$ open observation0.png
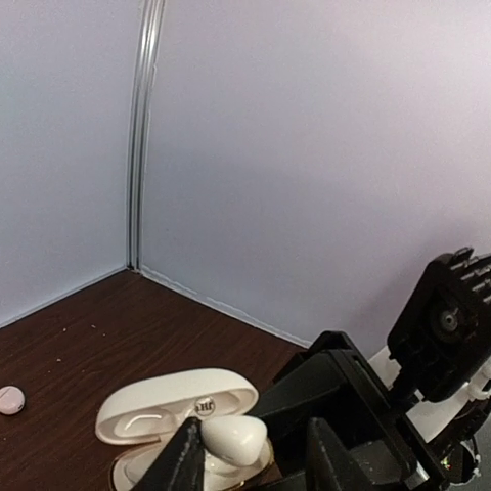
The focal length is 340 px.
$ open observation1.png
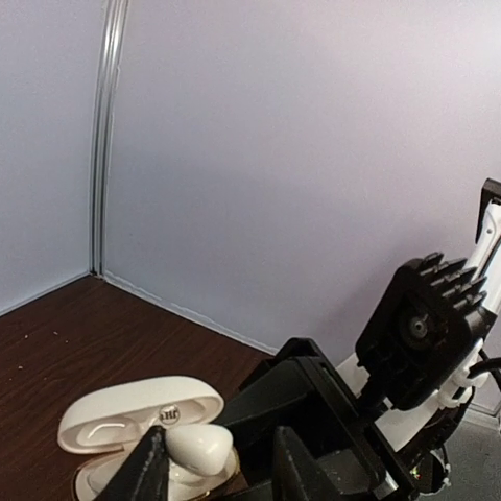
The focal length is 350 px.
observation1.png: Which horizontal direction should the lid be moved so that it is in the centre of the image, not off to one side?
right

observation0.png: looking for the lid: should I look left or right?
left

